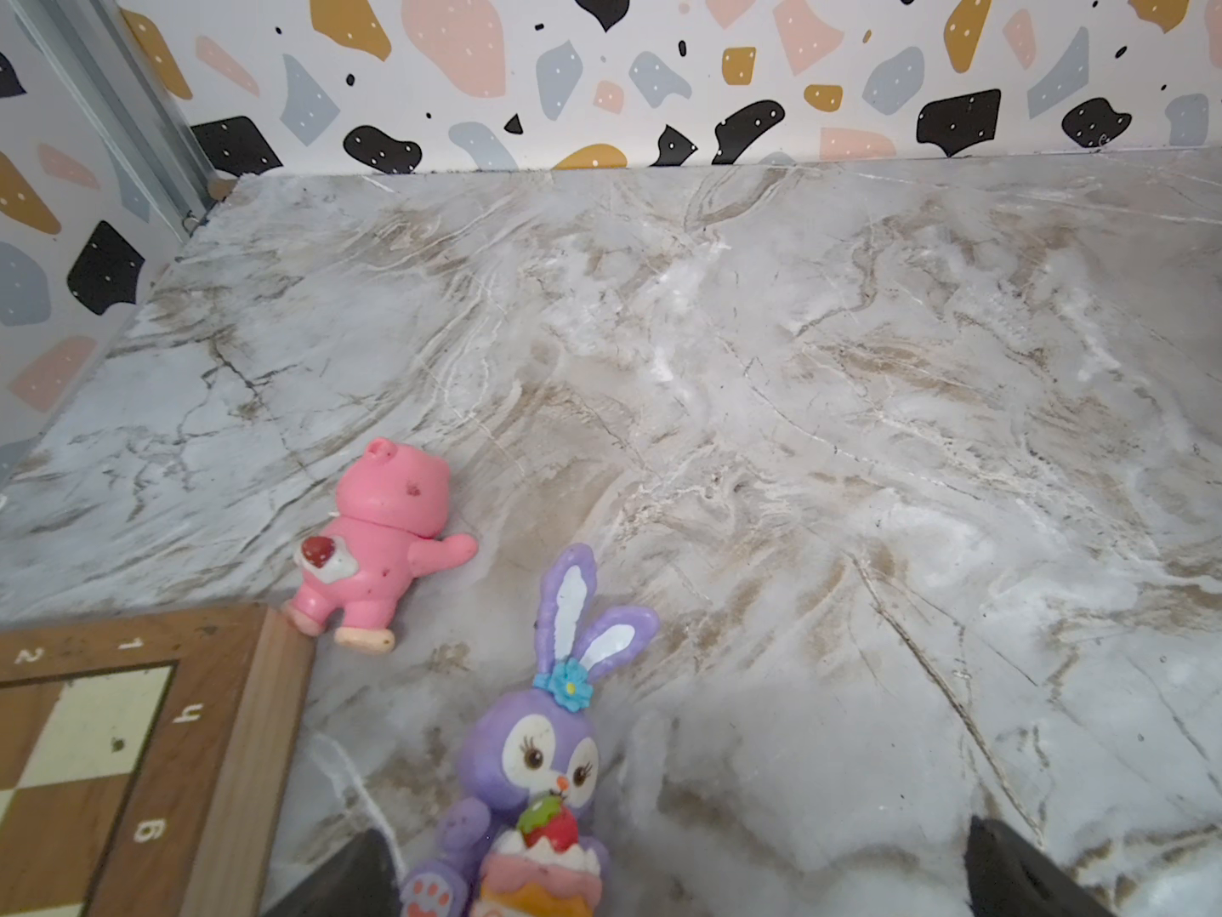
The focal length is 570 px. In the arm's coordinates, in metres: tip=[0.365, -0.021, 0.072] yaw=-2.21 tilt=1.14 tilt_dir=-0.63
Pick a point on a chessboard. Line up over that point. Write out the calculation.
Chessboard: pixel (84, 753)
Where the gripper would land: (687, 913)
Offset right in the image ≈ -0.149 m
Offset up in the image ≈ 0.028 m
Image right, in the arm's axes = (cos(yaw), sin(yaw)) = (cos(-2.21), sin(-2.21)) = (-0.597, -0.803)
Image up, in the arm's axes = (-sin(yaw), cos(yaw)) = (0.803, -0.597)
Move = offset right × image right + offset up × image up = -0.149 × (-0.597, -0.803) + 0.028 × (0.803, -0.597) = (0.111, 0.103) m
Target = tip + move = (0.365, -0.021) + (0.111, 0.103) = (0.476, 0.082) m
Length of the move = √(0.111² + 0.103²) = 0.151 m
Lined up already (within 0.02 m)? 0.151 ≥ 0.02, so no
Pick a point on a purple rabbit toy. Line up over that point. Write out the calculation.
Purple rabbit toy: pixel (509, 887)
Where the gripper would land: (687, 913)
Offset right in the image ≈ -0.036 m
Offset up in the image ≈ 0.000 m
Image right, in the arm's axes = (cos(yaw), sin(yaw)) = (cos(-2.21), sin(-2.21)) = (-0.597, -0.803)
Image up, in the arm's axes = (-sin(yaw), cos(yaw)) = (0.803, -0.597)
Move = offset right × image right + offset up × image up = -0.036 × (-0.597, -0.803) + 0.000 × (0.803, -0.597) = (0.021, 0.029) m
Target = tip + move = (0.365, -0.021) + (0.021, 0.029) = (0.386, 0.008) m
Length of the move = √(0.021² + 0.029²) = 0.036 m
Lined up already (within 0.02 m)? 0.036 ≥ 0.02, so no
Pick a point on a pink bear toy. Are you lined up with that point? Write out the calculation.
Pink bear toy: pixel (373, 550)
Where the gripper would land: (687, 913)
Offset right in the image ≈ -0.098 m
Offset up in the image ≈ 0.089 m
Image right, in the arm's axes = (cos(yaw), sin(yaw)) = (cos(-2.21), sin(-2.21)) = (-0.597, -0.803)
Image up, in the arm's axes = (-sin(yaw), cos(yaw)) = (0.803, -0.597)
Move = offset right × image right + offset up × image up = -0.098 × (-0.597, -0.803) + 0.089 × (0.803, -0.597) = (0.130, 0.026) m
Target = tip + move = (0.365, -0.021) + (0.130, 0.026) = (0.495, 0.005) m
Length of the move = √(0.130² + 0.026²) = 0.133 m
Lined up (within 0.02 m)? 0.133 ≥ 0.02, so no
